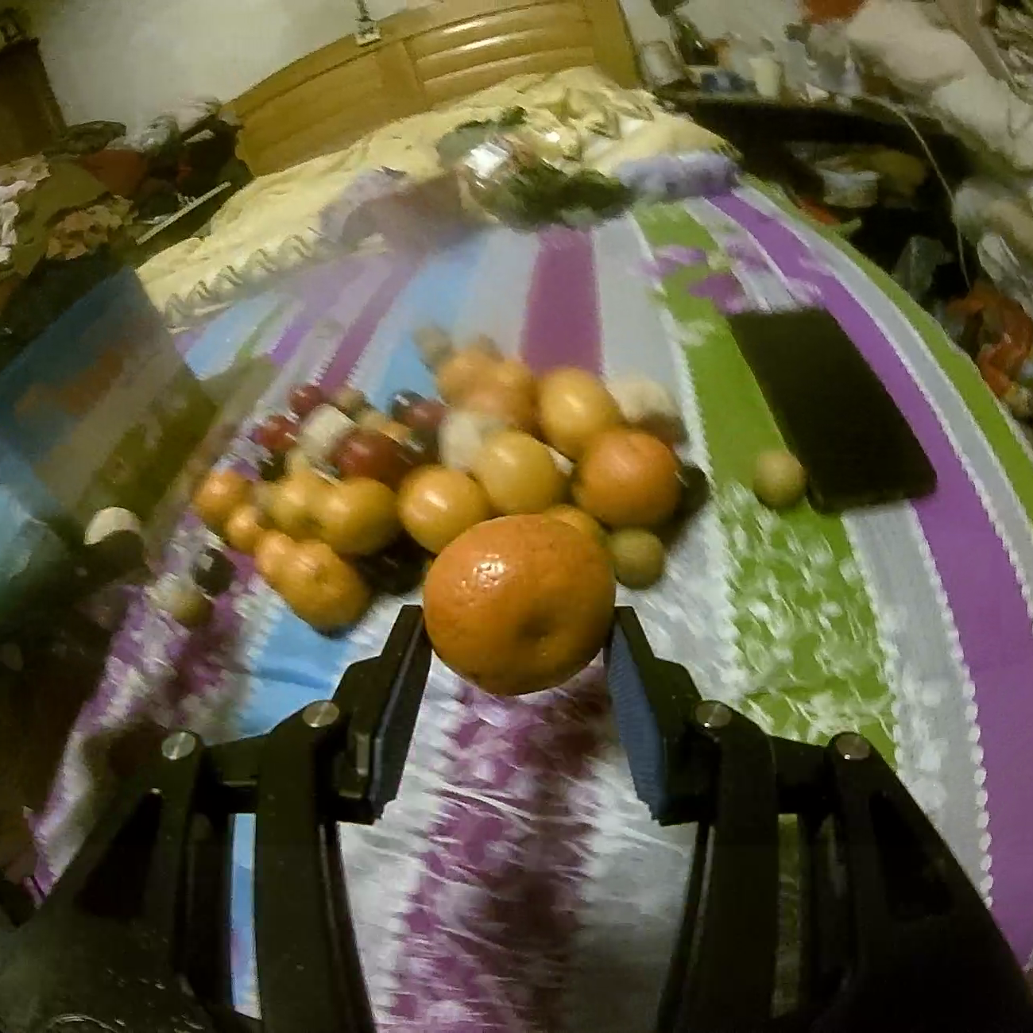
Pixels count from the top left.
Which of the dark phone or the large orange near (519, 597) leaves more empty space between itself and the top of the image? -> the large orange
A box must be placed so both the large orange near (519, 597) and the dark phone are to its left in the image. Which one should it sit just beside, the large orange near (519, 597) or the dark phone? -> the dark phone
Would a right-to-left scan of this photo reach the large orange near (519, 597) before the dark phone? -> no
